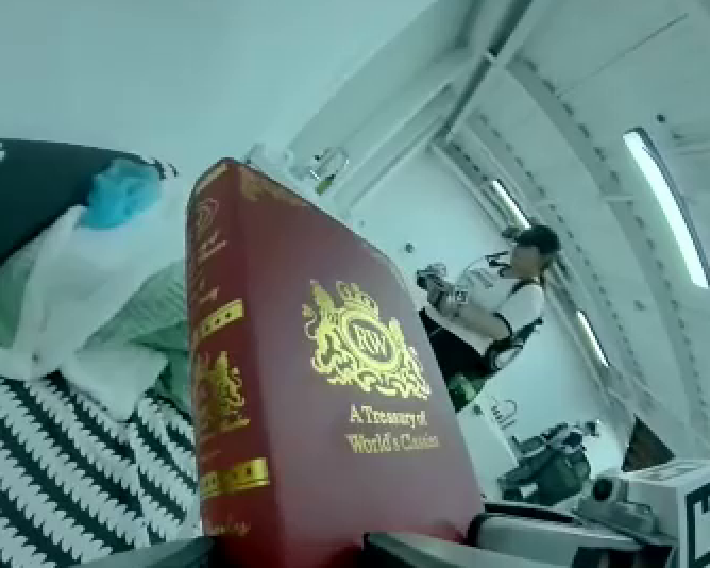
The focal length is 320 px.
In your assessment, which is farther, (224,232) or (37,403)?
(37,403)

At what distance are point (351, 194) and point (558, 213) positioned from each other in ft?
8.600

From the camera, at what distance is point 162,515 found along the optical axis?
0.353 metres

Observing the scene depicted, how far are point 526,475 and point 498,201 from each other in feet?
11.873

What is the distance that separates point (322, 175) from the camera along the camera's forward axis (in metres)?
1.630

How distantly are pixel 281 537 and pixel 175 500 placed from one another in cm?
51.0

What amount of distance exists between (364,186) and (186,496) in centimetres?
343.3

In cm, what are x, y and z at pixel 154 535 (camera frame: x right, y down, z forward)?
(-29.7, 36.7, 32.0)

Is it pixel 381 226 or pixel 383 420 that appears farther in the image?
pixel 381 226

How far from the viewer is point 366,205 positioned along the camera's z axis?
455.5 centimetres

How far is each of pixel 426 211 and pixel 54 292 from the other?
4.877 metres

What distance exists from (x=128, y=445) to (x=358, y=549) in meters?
0.499

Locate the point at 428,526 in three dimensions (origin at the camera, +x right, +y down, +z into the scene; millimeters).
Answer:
(34, 93, 105)

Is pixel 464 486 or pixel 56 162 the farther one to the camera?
pixel 56 162

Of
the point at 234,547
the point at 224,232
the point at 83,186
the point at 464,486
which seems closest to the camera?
the point at 234,547

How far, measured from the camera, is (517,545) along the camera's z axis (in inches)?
5.09

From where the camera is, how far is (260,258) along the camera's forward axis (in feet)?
0.374

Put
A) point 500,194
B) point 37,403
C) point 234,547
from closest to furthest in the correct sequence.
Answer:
1. point 234,547
2. point 37,403
3. point 500,194

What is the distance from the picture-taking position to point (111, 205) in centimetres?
50.3

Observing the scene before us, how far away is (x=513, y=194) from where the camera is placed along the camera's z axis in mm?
4410

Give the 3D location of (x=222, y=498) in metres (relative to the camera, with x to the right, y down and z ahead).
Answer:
(-0.037, 0.060, 0.072)

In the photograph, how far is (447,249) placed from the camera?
4.953m

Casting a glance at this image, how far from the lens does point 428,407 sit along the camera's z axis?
0.140 metres
